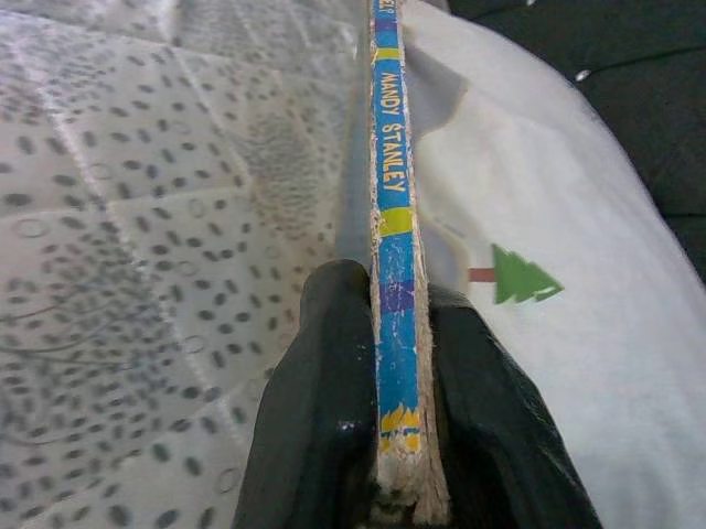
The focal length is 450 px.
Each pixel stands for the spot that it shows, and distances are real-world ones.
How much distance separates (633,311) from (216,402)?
270 mm

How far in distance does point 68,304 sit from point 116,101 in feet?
0.392

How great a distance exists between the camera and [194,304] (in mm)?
219

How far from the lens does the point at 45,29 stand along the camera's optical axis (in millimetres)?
225

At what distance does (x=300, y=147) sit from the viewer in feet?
1.169

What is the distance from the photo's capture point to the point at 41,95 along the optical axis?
0.208 metres

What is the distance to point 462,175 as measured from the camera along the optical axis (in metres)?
0.354

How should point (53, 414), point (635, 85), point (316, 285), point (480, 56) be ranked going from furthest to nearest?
1. point (635, 85)
2. point (480, 56)
3. point (53, 414)
4. point (316, 285)

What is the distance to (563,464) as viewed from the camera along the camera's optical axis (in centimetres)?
5.5

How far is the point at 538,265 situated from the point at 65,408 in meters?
0.272

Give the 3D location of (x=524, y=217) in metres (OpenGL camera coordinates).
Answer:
(0.125, 0.033, -0.323)

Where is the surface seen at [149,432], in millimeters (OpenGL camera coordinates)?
(-81, -67, -178)

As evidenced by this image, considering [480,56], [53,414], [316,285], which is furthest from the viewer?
[480,56]

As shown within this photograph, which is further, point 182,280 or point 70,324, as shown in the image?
point 182,280

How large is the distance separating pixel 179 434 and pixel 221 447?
0.069 ft

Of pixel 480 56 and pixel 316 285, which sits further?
pixel 480 56

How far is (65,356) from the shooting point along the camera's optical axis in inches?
6.64

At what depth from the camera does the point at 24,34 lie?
215 mm

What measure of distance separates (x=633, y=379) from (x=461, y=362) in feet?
0.878

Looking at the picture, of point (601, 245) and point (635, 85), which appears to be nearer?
point (601, 245)

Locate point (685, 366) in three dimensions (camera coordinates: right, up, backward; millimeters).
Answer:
(222, -69, -295)

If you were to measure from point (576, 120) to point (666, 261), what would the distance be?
0.502 feet

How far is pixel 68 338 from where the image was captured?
172mm
